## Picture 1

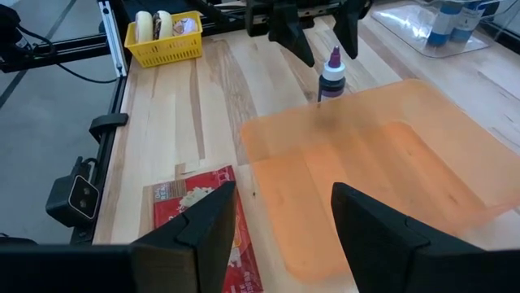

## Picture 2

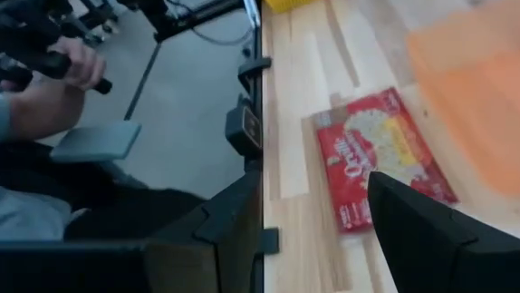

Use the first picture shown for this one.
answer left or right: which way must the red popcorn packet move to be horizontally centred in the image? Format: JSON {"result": "right"}
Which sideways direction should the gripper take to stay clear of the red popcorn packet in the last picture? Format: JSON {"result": "left"}
